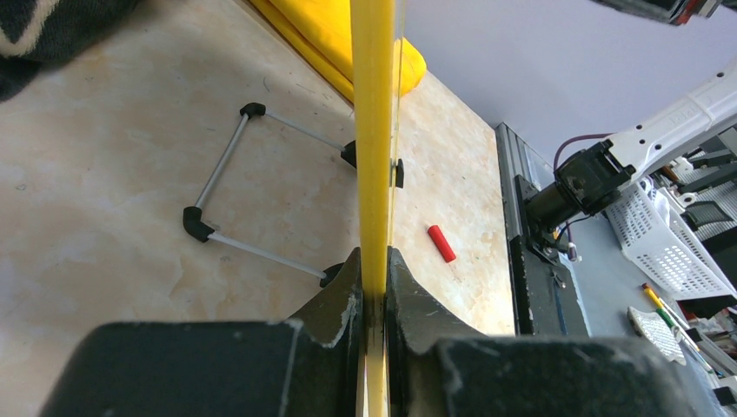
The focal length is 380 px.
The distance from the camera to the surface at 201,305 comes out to 21.5 cm.
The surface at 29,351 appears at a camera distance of 16.0 cm.
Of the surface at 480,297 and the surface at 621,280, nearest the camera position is the surface at 480,297.
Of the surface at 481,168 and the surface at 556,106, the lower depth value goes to the surface at 481,168.
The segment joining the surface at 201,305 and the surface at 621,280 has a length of 79.1 cm.
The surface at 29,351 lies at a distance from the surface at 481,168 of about 57.7 cm.
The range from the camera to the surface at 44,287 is 17.5 cm.
